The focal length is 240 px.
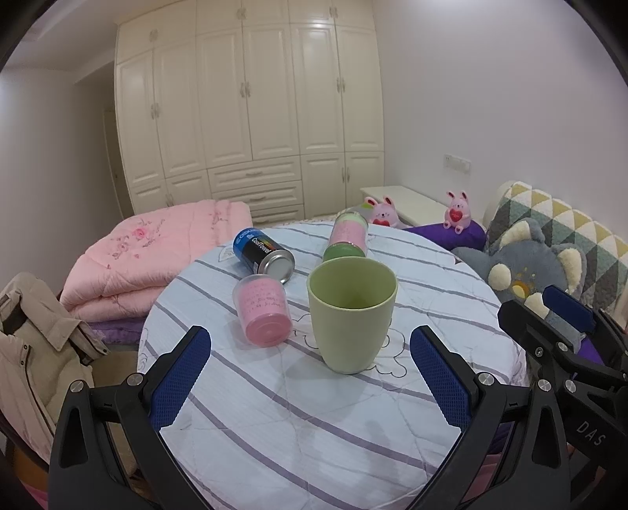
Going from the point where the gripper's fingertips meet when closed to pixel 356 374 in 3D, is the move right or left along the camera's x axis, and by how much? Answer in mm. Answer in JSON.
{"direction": "right", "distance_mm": 49}

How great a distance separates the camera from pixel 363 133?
1949 mm

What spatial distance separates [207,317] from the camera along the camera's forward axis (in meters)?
0.316

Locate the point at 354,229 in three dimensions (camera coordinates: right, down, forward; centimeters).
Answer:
(7.3, -4.8, 39.3)

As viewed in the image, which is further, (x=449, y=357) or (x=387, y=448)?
(x=387, y=448)

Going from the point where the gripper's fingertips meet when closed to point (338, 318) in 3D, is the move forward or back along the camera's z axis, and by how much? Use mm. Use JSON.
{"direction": "forward", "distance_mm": 51}

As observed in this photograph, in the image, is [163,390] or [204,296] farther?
[204,296]

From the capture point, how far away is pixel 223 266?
0.432 metres

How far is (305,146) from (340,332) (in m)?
2.002

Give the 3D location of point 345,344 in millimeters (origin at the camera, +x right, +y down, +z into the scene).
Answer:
(31, 73, 196)

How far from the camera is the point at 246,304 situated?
0.264m

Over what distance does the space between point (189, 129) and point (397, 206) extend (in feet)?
5.655

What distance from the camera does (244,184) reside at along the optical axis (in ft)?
6.387

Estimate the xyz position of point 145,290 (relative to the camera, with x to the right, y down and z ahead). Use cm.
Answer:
(-63.6, 12.2, 77.4)

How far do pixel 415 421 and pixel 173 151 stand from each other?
221.3cm

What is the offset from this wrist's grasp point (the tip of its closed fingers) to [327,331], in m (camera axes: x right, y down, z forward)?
(0.015, 0.026, 0.066)

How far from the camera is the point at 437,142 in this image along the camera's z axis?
131.7 cm

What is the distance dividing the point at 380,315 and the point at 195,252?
880mm

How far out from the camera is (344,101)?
5.824 ft

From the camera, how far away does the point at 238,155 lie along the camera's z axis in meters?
1.824

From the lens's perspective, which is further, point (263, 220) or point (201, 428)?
point (263, 220)

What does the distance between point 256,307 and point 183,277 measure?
0.235 metres

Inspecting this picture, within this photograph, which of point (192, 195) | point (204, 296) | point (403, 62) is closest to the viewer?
point (204, 296)

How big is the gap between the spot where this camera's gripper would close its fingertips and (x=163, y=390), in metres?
0.085

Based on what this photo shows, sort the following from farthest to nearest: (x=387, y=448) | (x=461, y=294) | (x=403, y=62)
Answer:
(x=403, y=62), (x=461, y=294), (x=387, y=448)

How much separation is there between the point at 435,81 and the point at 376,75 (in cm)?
79.9

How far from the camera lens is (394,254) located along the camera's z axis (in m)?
0.432
